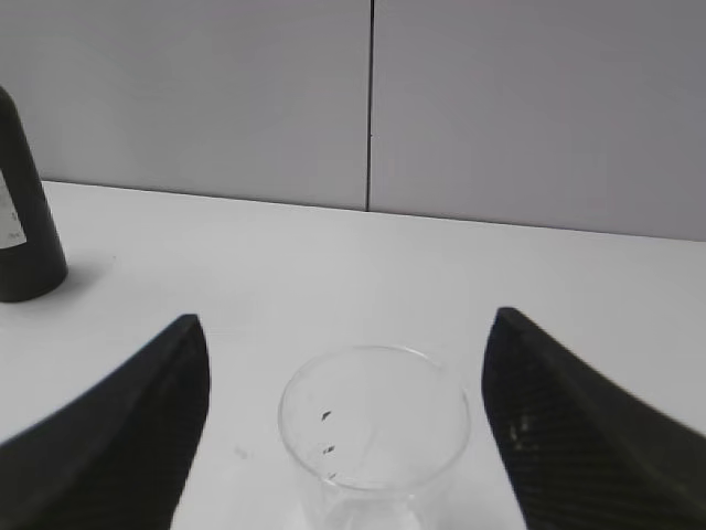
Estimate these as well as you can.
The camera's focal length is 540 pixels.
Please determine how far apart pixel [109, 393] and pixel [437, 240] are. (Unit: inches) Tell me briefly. 16.2 inches
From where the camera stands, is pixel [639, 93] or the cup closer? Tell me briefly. Looks like the cup.
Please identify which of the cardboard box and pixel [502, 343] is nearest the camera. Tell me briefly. This image doesn't seem to have a cardboard box in it.
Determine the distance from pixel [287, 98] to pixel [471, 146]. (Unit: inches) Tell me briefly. Around 6.7 inches, point to point.
